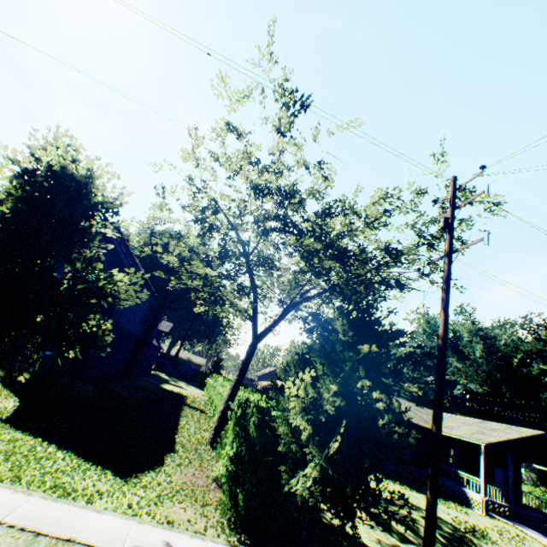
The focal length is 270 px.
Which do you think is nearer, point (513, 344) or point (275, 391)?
point (275, 391)

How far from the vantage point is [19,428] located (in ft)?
29.3

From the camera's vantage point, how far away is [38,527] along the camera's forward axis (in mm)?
5184

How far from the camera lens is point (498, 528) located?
15039 millimetres

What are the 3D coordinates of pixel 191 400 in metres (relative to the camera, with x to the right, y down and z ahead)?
(-7.08, 11.01, 23.72)

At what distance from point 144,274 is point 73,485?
12.2 m

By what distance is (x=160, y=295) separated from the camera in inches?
2512

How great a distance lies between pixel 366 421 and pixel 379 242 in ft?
27.0

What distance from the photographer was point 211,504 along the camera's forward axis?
8.53 metres

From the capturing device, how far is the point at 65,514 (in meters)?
5.77

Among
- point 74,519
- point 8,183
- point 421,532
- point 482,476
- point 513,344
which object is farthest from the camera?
point 513,344

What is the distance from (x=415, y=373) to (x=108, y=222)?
3554 inches

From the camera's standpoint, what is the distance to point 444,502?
16.8 m

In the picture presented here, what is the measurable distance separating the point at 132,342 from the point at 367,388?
22.8 metres

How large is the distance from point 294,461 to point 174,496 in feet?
16.2

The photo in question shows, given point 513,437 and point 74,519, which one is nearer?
point 74,519

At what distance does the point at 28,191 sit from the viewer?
5.14 m

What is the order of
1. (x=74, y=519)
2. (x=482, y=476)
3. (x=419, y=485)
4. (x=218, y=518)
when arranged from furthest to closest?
(x=419, y=485) → (x=482, y=476) → (x=218, y=518) → (x=74, y=519)

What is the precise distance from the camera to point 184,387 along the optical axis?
3397cm

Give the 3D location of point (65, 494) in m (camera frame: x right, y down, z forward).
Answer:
(-4.96, 5.26, 6.51)

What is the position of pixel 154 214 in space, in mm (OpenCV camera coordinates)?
(-5493, -2698, 12602)

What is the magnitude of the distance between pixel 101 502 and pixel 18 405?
642cm

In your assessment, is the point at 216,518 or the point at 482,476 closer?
the point at 216,518
